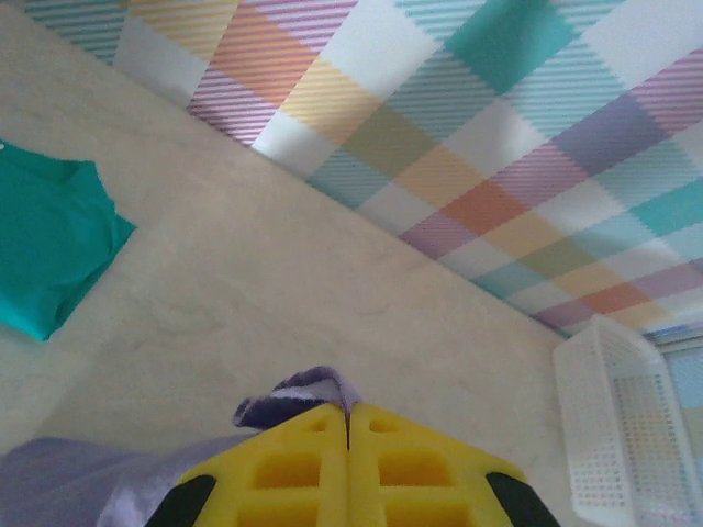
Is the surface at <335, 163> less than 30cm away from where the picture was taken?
no
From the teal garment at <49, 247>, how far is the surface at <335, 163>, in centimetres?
33.9cm
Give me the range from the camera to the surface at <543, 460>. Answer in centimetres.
67.1cm
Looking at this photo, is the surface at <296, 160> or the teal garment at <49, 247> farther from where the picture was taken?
the surface at <296, 160>
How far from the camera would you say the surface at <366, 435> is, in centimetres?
7.5cm
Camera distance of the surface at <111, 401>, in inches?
14.3in
